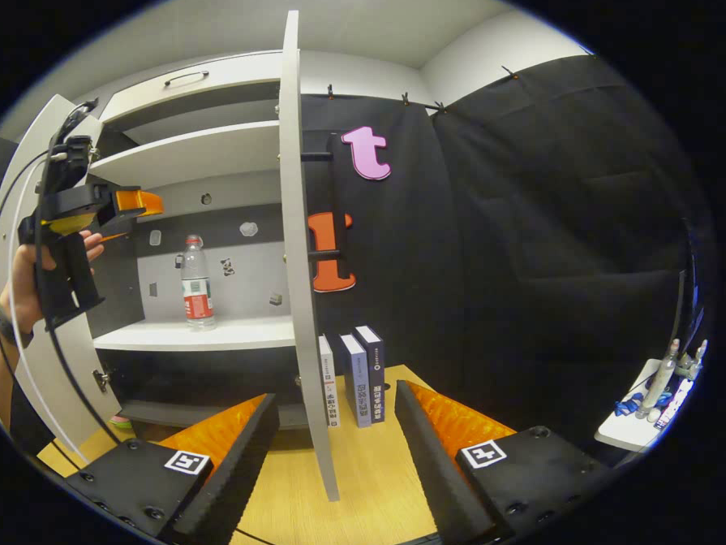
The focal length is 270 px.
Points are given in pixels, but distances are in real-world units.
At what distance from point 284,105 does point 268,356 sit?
73.9 centimetres

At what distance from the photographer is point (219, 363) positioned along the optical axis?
67.3 cm

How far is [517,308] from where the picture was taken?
82.8cm

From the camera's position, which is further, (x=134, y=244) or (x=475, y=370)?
(x=475, y=370)

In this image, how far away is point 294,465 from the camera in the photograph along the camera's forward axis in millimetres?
431

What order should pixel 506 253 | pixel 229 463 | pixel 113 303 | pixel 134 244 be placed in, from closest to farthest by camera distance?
pixel 229 463, pixel 113 303, pixel 134 244, pixel 506 253

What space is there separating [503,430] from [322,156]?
0.838ft

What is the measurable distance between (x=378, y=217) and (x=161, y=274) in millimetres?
765

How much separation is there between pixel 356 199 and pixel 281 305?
20.43 inches

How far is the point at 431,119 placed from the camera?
3.358 feet

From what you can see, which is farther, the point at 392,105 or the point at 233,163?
the point at 392,105

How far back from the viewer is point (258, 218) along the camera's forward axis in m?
0.638

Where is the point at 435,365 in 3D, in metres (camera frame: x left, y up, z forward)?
(-0.320, -0.445, 1.017)

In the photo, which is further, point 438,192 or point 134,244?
point 438,192

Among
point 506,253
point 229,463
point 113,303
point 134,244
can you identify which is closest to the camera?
point 229,463

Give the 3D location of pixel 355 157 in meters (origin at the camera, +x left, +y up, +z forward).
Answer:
(0.015, 0.504, 0.913)

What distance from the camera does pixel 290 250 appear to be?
0.181 m

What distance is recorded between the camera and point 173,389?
526 mm

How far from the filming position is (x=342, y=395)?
2.594ft

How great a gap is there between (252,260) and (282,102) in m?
0.535

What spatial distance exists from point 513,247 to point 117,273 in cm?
125.0

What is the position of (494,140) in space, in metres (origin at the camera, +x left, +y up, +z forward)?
(-0.544, 0.592, 0.813)

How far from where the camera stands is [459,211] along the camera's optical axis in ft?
3.280
